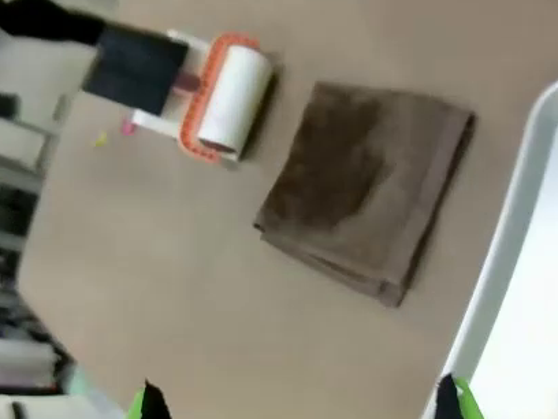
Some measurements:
Q1. Estimate the true distance between point 307,314 and point 121,343. (Unit: inches) Number only.
A1. 11.0

Q2. Estimate the true distance between point 256,330 and point 400,395. (Unit: inches) Number only.
A2. 6.1

Q3. Estimate the true distance between point 229,247 and point 538,121. (Unit: inches) Number only.
A3. 12.5

Q4. How far does the camera sit from point 256,330 (inches)? Number only.
A4. 18.1

